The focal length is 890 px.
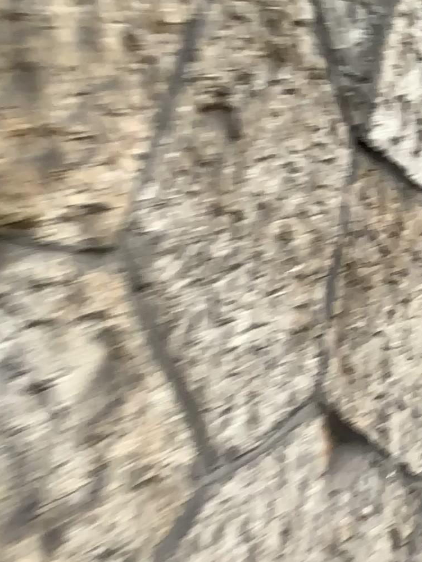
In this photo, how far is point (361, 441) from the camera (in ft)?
3.79

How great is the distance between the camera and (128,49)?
736 mm

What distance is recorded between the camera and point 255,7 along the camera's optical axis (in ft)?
2.81

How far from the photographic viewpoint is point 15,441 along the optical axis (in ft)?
2.34

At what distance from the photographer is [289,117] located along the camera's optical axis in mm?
920

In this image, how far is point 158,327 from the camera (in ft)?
2.69

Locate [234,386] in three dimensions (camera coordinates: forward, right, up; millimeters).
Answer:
(923, 25, -109)

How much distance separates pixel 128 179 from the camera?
753 mm

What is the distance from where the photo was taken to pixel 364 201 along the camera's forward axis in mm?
1066

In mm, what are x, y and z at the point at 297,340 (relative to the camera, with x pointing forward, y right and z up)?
(999, 98, -67)

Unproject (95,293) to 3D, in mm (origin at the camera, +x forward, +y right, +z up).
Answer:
(748, -95, -11)

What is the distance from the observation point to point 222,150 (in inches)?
33.4
